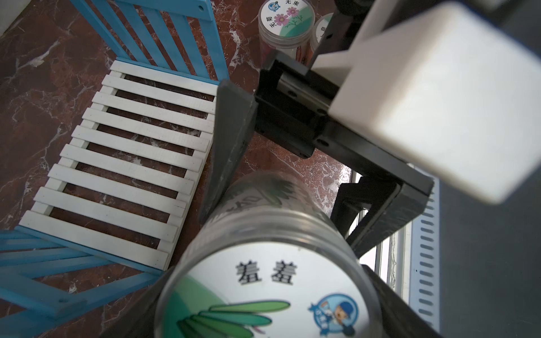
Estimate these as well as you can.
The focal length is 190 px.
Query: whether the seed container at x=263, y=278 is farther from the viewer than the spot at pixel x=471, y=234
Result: No.
